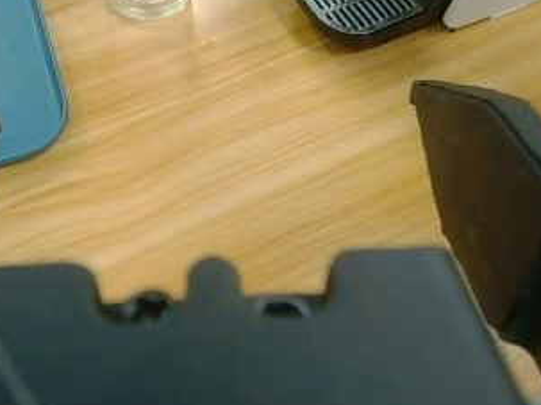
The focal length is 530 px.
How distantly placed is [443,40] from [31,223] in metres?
0.328

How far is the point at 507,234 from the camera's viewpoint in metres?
0.090

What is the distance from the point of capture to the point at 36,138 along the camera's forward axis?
336 millimetres

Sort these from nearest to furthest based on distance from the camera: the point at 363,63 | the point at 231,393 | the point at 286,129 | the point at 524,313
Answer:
the point at 231,393, the point at 524,313, the point at 286,129, the point at 363,63

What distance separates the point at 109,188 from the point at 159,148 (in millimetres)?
43

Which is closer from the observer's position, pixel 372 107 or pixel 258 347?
pixel 258 347

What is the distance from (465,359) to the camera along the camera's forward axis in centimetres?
5.2

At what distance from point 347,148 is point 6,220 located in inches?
8.93

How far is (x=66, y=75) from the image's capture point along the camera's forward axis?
1.183 ft

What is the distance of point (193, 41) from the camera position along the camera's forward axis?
387 mm

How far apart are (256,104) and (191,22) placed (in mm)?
89

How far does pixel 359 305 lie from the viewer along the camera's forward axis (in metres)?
0.056

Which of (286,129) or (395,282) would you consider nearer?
(395,282)

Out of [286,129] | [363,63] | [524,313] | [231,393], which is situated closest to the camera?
[231,393]

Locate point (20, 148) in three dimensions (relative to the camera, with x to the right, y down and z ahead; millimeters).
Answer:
(-165, -35, 331)

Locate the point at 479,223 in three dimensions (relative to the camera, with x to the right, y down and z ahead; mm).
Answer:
(36, 3, 98)

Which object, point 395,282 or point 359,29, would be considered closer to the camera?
point 395,282

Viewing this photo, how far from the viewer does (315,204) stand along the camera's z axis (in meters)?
0.347

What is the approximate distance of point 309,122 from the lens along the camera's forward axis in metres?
0.371

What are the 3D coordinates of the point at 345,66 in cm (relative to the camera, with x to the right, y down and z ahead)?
(5.5, -10.0, 39.4)

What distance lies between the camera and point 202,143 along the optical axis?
1.161 feet

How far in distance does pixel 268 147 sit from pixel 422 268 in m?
0.303
